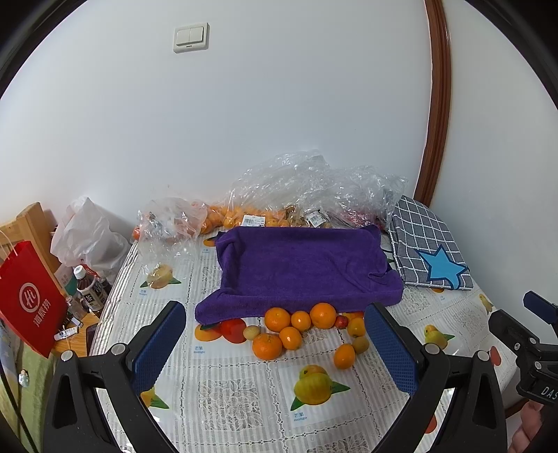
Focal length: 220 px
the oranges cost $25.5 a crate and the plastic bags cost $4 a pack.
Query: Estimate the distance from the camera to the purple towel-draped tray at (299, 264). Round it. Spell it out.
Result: Forty-four centimetres.
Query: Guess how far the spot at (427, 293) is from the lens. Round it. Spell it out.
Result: Thirty-eight centimetres.
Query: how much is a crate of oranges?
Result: $25.5
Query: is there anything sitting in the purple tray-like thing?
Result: no, it looks empty.
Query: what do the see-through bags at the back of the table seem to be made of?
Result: thin clear plastic
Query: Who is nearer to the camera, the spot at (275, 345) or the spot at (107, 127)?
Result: The spot at (275, 345).
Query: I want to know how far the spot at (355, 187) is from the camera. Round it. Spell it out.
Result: Fifty-two centimetres.
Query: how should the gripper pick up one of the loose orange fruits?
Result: gently, without squeezing hard
